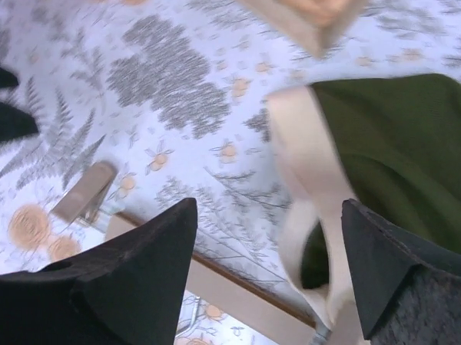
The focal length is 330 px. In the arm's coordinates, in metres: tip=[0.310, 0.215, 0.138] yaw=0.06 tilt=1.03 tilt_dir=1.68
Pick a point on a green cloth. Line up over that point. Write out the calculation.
Green cloth: pixel (445, 170)
Where the gripper would land: (283, 209)
Offset right in the image ≈ 0.127 m
Offset up in the image ≈ 0.029 m
Image right, in the arm's axes = (cos(yaw), sin(yaw)) = (cos(0.06), sin(0.06)) = (0.998, 0.060)
Image up, in the arm's axes = (-sin(yaw), cos(yaw)) = (-0.060, 0.998)
Move = offset right × image right + offset up × image up = 0.127 × (0.998, 0.060) + 0.029 × (-0.060, 0.998) = (0.125, 0.037) m
New position = tip + move = (0.310, 0.215) + (0.125, 0.037) = (0.435, 0.252) m
Length of the move = √(0.125² + 0.037²) = 0.130 m
Already lined up (within 0.02 m)? 0.130 ≥ 0.02, so no
